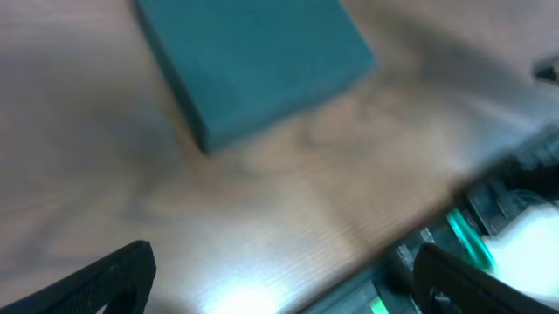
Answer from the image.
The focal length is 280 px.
Depth of the spot at (244, 113) from the viewer? Give it in inches. Answer in JSON.
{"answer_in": 9.8}

What's nearer the camera in this picture, the spot at (471, 151) or the spot at (431, 224)? Answer in JSON.
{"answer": "spot at (431, 224)"}

In this picture, how far from the camera is the spot at (156, 255)? Give it in inches. Answer in JSON.
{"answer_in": 11.0}

Depth check: which is nearer the camera, the spot at (169, 84) or the spot at (307, 92)? Answer in JSON.
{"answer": "spot at (307, 92)"}

